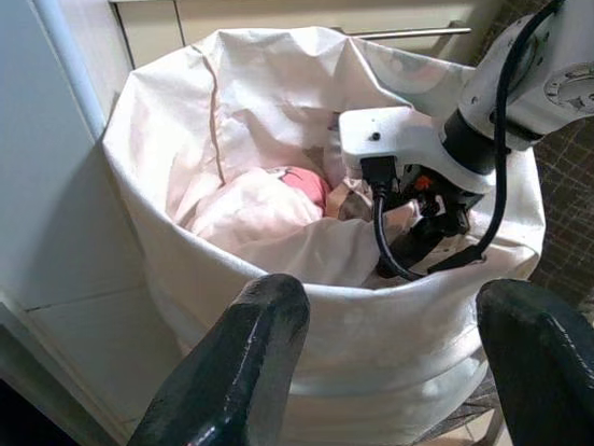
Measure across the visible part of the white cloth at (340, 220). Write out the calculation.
Actual span: about 42.9 cm
Endpoints: (279, 30), (412, 440)
Span in pixels = sqrt((412 - 279)^2 + (440 - 30)^2) = 431 px
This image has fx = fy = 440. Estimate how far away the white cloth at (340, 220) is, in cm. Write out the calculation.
Depth = focal length * actual span / span in pixels = 440 * 42.9 / 431 = 43.8 cm
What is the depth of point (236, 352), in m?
0.07
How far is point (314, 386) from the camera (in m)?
0.30
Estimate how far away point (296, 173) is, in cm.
52.0
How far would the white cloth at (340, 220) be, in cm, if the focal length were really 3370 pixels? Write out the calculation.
Depth = focal length * actual span / span in pixels = 3370 * 42.9 / 431 = 335.4 cm
